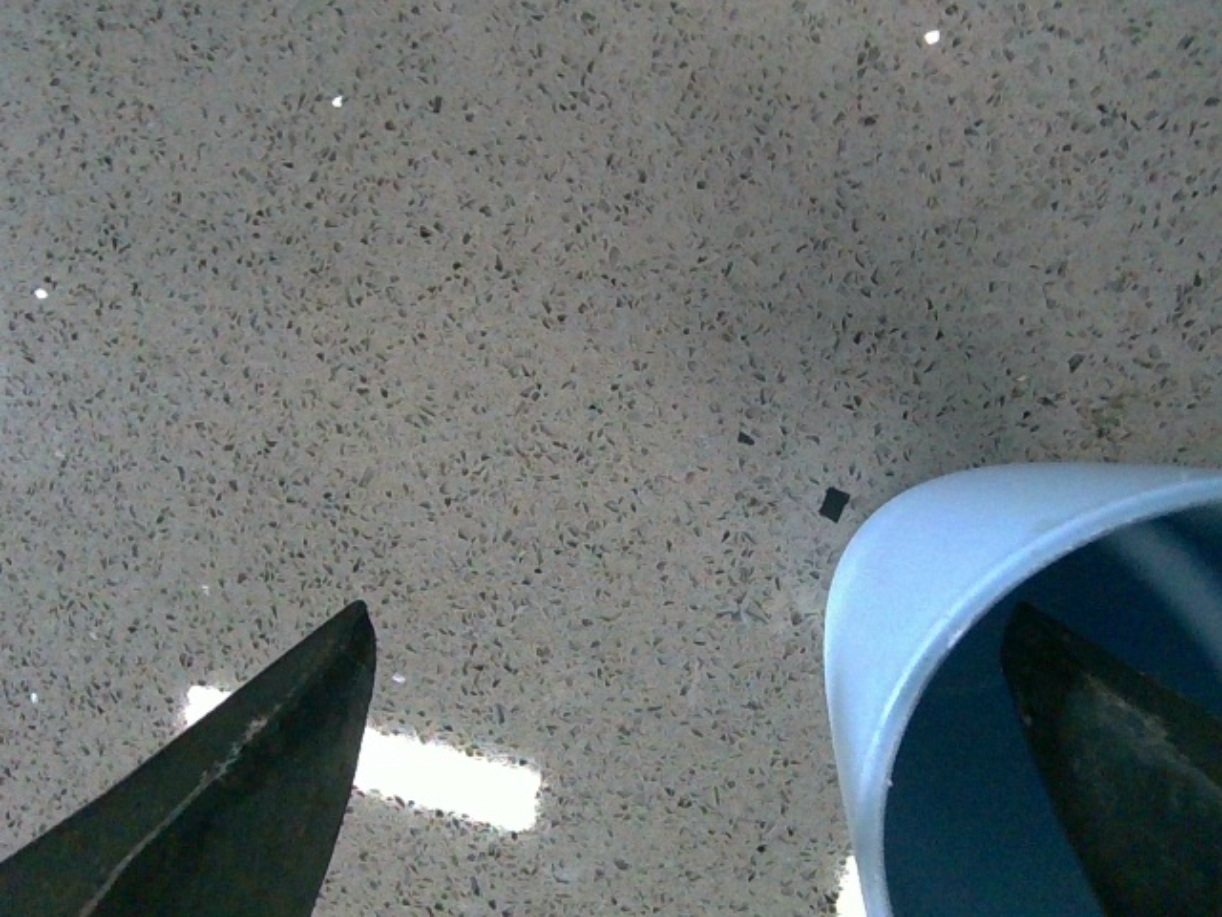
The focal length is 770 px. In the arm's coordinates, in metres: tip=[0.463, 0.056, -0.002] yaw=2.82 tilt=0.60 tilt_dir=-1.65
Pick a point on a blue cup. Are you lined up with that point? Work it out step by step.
Blue cup: at (898, 633)
Where the gripper would land if lowered straight down: (698, 578)
Error right in the image ≈ 0.026 m
Error up in the image ≈ 0.002 m
Image right, in the arm's axes = (cos(yaw), sin(yaw)) = (cos(2.82), sin(2.82)) = (-0.949, 0.316)
Image up, in the arm's axes = (-sin(yaw), cos(yaw)) = (-0.316, -0.949)
Move = error right × image right + error up × image up = 0.026 × (-0.949, 0.316) + 0.002 × (-0.316, -0.949) = (-0.025, 0.006) m
Goal = tip + move = (0.463, 0.056) + (-0.025, 0.006) = (0.438, 0.062) m
Length of the move = √((-0.025)² + 0.006²) = 0.026 m
Lined up (within 0.02 m)? 0.026 ≥ 0.02, so no
